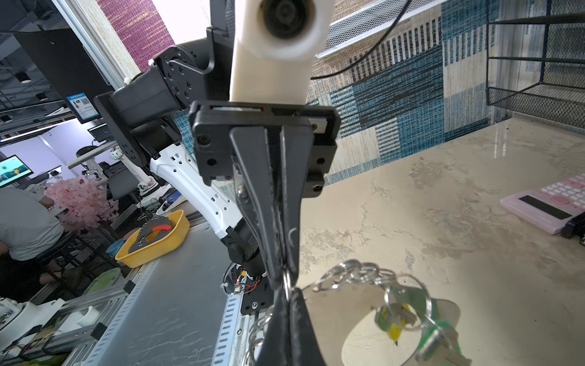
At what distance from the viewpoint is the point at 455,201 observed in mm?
439

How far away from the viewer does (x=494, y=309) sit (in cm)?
28.2

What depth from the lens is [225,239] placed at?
41.0 centimetres

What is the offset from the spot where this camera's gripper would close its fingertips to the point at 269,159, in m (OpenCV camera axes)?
(-0.010, -0.061, 0.019)

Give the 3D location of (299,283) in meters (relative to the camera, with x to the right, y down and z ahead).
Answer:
(0.021, 0.205, 0.436)

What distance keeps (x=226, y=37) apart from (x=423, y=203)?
0.491 m

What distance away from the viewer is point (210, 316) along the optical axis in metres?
0.458

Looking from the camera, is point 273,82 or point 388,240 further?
point 388,240

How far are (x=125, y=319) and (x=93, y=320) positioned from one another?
138 millimetres

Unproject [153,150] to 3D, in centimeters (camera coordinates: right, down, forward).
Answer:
(-25.2, -5.2, 38.2)

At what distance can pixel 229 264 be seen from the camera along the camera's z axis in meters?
0.565

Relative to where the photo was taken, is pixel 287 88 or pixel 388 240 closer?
pixel 287 88

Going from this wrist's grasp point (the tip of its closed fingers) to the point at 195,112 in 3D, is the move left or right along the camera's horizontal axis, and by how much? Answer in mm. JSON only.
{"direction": "left", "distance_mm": 56}

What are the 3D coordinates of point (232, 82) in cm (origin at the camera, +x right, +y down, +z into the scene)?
(-3.3, -5.4, 12.1)

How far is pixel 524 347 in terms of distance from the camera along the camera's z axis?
245mm

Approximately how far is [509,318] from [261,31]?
42.0 cm

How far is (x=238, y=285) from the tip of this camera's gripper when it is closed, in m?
0.448

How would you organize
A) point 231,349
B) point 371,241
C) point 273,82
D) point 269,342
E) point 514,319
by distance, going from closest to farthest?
1. point 269,342
2. point 273,82
3. point 514,319
4. point 231,349
5. point 371,241

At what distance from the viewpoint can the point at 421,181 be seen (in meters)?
0.527

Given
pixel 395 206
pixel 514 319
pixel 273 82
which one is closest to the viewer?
pixel 273 82

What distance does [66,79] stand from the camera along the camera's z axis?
0.605 m

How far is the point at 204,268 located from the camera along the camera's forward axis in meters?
0.590

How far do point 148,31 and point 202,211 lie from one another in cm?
49.3

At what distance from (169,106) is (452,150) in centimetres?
68.2

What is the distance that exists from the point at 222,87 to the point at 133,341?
0.603m

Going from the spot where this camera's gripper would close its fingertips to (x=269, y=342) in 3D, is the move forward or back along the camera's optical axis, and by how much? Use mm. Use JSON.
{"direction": "back", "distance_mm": 30}

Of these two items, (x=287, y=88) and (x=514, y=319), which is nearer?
(x=287, y=88)
